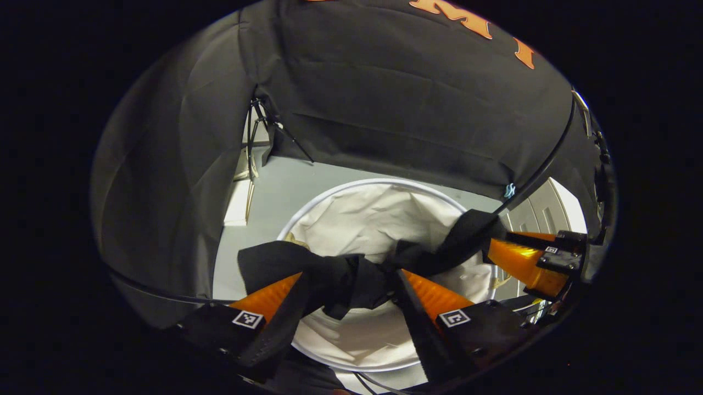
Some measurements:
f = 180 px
range to the white laundry hamper at 373,219:
0.417 m
camera depth of the spot at pixel 329,79:
0.586 m
the spot at pixel 435,213 observed depth:
0.317 m
camera range to the spot at pixel 218,278:
0.527 m
measured depth of the spot at pixel 450,300:
0.087 m
depth at the spot at pixel 272,209:
0.741 m
